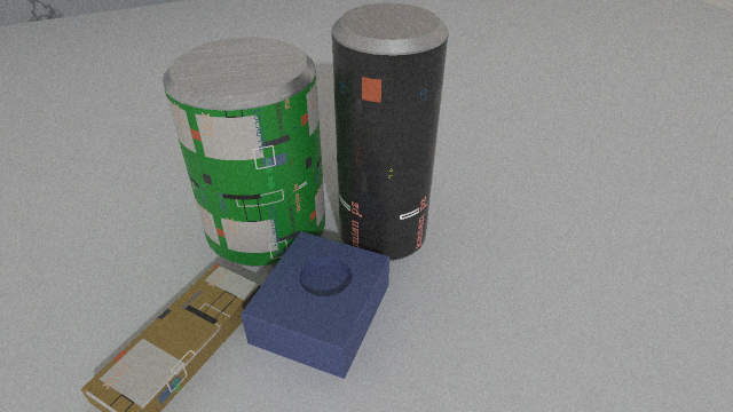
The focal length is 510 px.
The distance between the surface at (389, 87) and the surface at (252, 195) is 8.9 centimetres.
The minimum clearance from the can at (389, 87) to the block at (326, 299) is 1.1 centimetres.
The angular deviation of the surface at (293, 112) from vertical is 0°.
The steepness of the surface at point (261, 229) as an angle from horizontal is 90°.
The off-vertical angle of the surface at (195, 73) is 90°.
